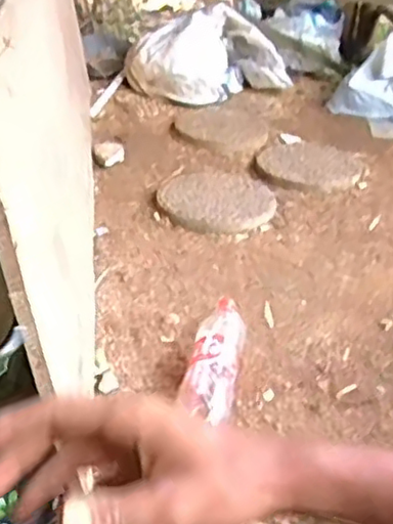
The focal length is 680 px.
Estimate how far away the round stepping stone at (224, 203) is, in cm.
173.3
